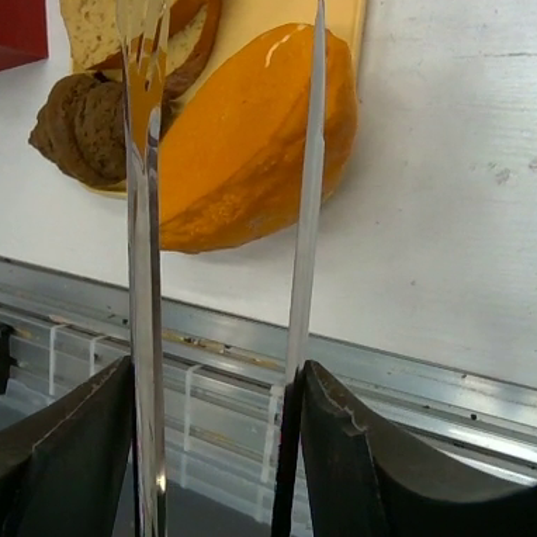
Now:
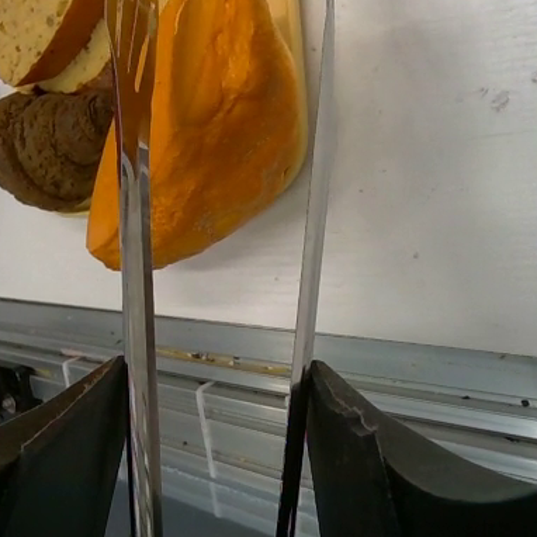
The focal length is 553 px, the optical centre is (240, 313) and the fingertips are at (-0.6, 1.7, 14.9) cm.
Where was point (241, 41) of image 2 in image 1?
[331, 89]
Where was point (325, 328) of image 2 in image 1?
[322, 330]
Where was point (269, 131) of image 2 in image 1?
[330, 161]
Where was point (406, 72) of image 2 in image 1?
[434, 138]
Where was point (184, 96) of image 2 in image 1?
[277, 119]
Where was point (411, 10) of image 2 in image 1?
[448, 92]
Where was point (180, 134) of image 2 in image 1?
[267, 147]
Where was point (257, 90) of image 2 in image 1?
[333, 128]
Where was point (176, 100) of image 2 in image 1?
[269, 120]
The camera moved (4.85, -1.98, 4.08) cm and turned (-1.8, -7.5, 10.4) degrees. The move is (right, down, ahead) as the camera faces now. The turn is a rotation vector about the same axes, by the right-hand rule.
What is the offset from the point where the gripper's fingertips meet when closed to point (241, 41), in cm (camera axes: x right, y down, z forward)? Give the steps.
Match in image 1: (331, 89)
Lens distortion: small
Without the rotation = (331, 89) rotated by (1.8, 7.5, -10.4) degrees = (363, 42)
Disparity in x = 363 - 241 = 122 px
Pixels from centre = 363 - 240 = 123 px
Depth = (focal length · move right - pixels from centre · move ahead) / disparity = (553 · 4.85 - 123 · 4.08) / 122 = (2682.05 - 501.84) / 122 = 2180.21 / 122 = 17.9 cm
Right of the camera = (x - centre x) · depth / focal length = (241 - 240) · 17.9 / 553 = 0.0 cm
Down from the camera = (y - centre y) · depth / focal length = (41 - 313) · 17.9 / 553 = -8.8 cm
From the fingertips = (right, down, depth) - fingertips = (0.0, -8.8, 17.9) - (-0.6, 1.7, 14.9) = (0.6, -10.5, 3.0) cm
Would the fingertips close on that exact spot? no
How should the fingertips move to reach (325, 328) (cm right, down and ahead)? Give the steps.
Match in image 1: (322, 330)
Lens distortion: small
Without the rotation = (322, 330) rotated by (1.8, 7.5, -10.4) degrees = (398, 291)
Disparity in x = 398 - 325 = 73 px
Pixels from centre = 398 - 240 = 158 px
Depth = (focal length · move right - pixels from centre · move ahead) / disparity = (553 · 4.85 - 158 · 4.08) / 73 = (2682.05 - 644.64) / 73 = 2037.41 / 73 = 27.9 cm
Right of the camera = (x - centre x) · depth / focal length = (325 - 240) · 27.9 / 553 = 4.3 cm
Down from the camera = (y - centre y) · depth / focal length = (328 - 313) · 27.9 / 553 = 0.8 cm
From the fingertips = (right, down, depth) - fingertips = (4.3, 0.8, 27.9) - (-0.6, 1.7, 14.9) = (4.9, -0.9, 13.0) cm
Would the fingertips close on that exact spot? no
